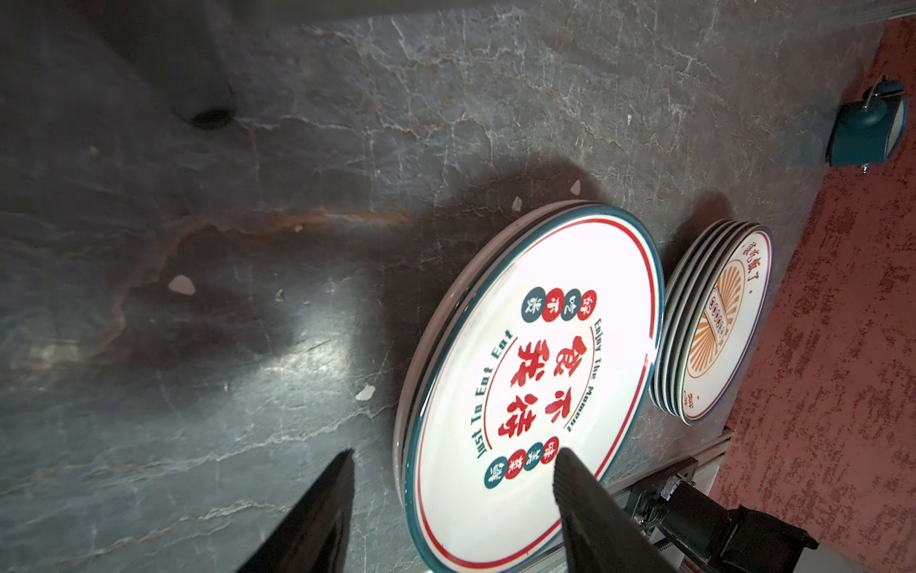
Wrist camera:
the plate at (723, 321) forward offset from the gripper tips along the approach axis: 212 millimeters
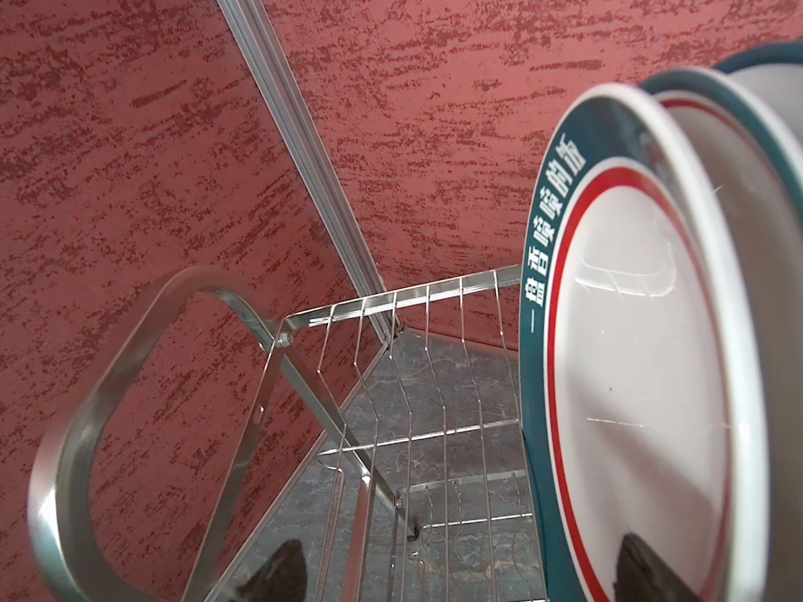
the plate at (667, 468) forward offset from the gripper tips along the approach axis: 59 millimeters
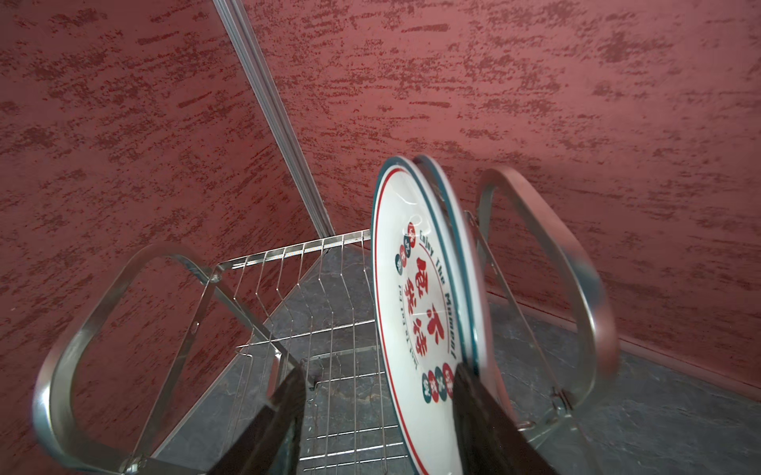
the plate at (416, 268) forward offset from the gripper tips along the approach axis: 83 millimeters
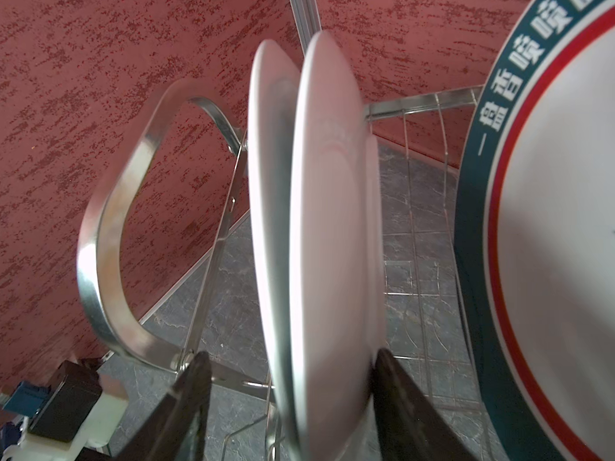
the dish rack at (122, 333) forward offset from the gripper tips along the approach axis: 33 millimeters
